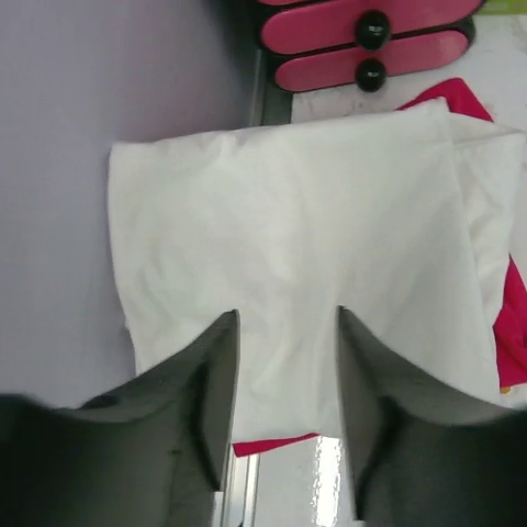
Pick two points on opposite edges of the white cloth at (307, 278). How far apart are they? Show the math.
True size ≈ 24.0 cm
Edges: (122, 304), (507, 252)
Apparent size = √((507 - 122)² + (304 - 252)²) = 388 px
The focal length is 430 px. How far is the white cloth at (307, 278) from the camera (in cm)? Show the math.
Depth = focal length × true size / apparent size = 430 × 24.0 / 388 = 26.6 cm
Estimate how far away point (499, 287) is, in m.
0.276
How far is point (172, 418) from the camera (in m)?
0.065
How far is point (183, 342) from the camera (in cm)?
26.0
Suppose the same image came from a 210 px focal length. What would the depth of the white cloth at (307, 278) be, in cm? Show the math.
Depth = focal length × true size / apparent size = 210 × 24.0 / 388 = 13.0 cm
